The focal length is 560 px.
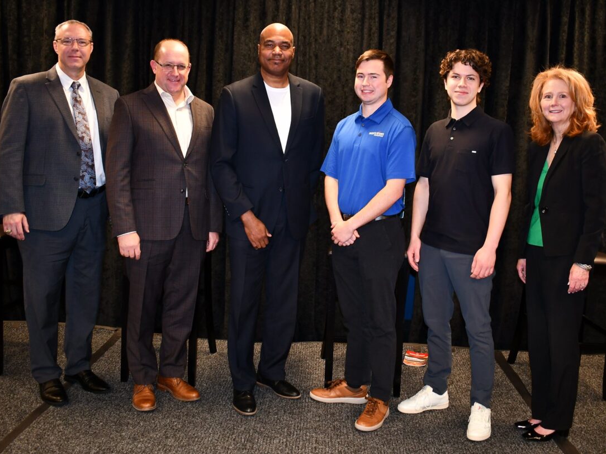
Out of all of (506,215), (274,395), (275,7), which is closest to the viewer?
(506,215)

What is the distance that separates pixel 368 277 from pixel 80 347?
5.28 ft

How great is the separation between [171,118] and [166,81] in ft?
0.60

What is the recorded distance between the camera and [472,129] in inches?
99.7

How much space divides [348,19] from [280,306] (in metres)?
2.03

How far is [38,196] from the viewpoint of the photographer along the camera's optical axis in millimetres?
2770

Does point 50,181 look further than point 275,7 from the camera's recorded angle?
No

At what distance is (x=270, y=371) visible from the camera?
3.00 metres

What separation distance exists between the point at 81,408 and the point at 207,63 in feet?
7.63

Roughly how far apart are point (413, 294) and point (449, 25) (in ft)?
6.11

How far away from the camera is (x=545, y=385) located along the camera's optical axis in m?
2.58

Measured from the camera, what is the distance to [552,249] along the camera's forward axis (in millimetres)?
2455

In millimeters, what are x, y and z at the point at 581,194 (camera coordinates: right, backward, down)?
(1218, -2431, -142)

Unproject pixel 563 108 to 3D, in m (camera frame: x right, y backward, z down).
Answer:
(1.15, -2.45, -0.52)

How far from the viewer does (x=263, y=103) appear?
2714 mm

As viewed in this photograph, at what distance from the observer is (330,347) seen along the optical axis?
306cm

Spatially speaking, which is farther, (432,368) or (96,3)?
(96,3)

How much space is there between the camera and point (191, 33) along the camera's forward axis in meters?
3.81

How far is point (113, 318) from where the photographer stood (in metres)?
4.05

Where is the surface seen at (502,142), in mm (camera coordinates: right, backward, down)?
(884, -2463, -374)

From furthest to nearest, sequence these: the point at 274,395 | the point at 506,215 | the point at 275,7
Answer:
the point at 275,7 > the point at 274,395 > the point at 506,215

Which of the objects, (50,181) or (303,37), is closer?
(50,181)

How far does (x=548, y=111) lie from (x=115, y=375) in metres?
2.66
